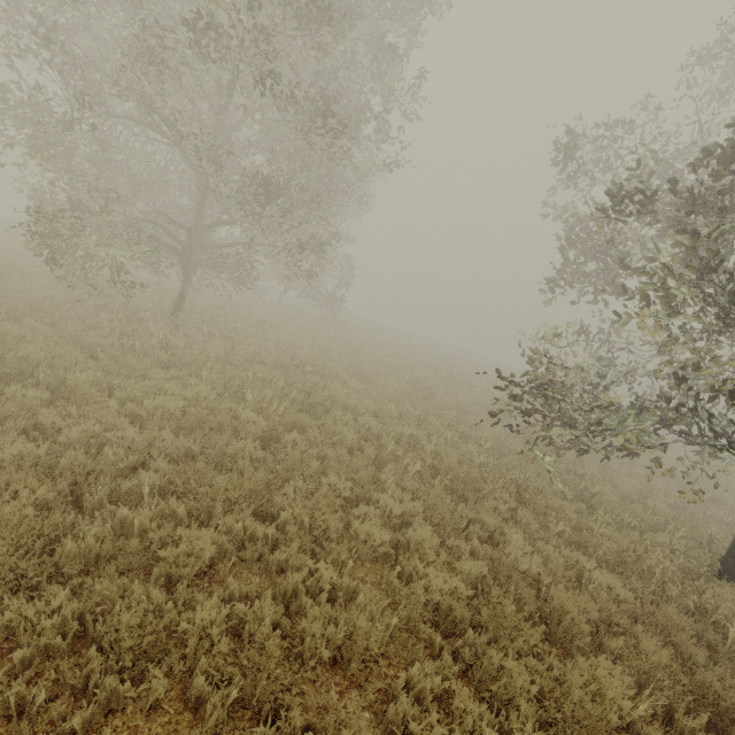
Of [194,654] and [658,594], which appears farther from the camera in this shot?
[658,594]

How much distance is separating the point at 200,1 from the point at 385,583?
15362 millimetres

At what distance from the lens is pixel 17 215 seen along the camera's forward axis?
3253 centimetres

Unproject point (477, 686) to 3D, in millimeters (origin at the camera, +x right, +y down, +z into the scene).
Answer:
(1201, 3489, 4023)

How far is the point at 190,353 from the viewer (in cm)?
933

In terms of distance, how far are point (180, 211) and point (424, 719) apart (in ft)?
58.5

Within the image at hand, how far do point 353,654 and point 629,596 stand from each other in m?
4.90

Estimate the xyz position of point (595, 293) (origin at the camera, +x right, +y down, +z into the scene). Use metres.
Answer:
(7.04, -2.29, 11.34)

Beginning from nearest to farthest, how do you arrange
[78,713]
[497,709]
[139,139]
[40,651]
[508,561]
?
1. [78,713]
2. [40,651]
3. [497,709]
4. [508,561]
5. [139,139]

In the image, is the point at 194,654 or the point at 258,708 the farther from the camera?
the point at 194,654

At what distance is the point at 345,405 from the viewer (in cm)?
1078

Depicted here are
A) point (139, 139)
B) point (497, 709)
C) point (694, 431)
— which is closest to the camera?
point (497, 709)

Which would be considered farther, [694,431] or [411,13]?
[694,431]

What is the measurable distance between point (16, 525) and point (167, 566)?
1.41 m

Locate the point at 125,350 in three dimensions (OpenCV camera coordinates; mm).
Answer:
(-6028, -415, 9164)

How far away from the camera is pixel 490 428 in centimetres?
1312

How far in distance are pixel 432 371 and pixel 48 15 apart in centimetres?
1948

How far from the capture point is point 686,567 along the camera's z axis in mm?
8211

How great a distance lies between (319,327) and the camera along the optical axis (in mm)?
22672

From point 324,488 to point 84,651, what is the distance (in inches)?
118

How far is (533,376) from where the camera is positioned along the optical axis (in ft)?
23.7
